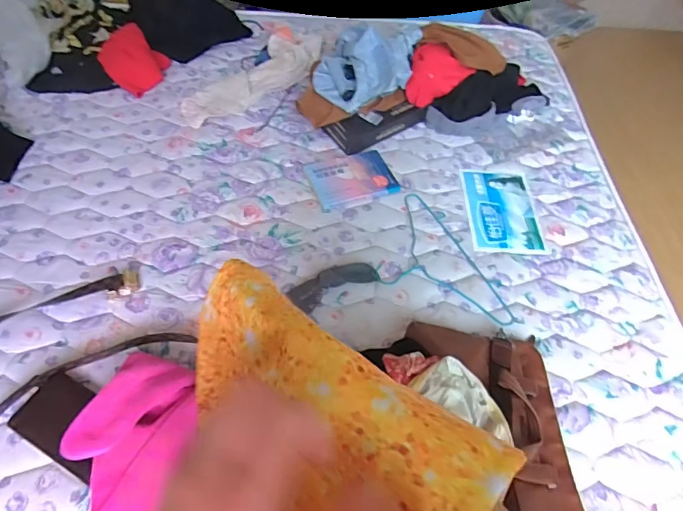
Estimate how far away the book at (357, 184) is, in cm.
118.6
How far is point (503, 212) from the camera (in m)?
1.17
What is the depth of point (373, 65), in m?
1.21
